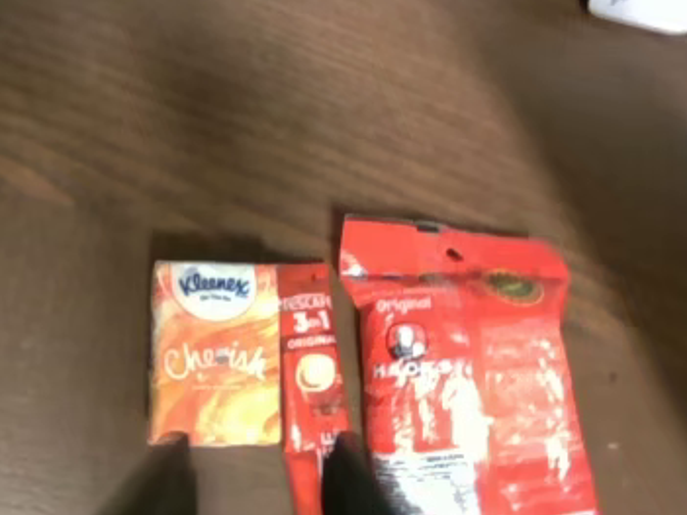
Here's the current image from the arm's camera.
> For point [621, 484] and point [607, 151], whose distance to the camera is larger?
point [607, 151]
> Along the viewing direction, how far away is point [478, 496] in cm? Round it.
28 centimetres
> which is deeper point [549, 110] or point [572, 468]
point [549, 110]
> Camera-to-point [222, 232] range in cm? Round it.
30 centimetres
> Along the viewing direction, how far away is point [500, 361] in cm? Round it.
29 centimetres
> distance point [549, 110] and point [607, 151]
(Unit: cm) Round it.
4 centimetres
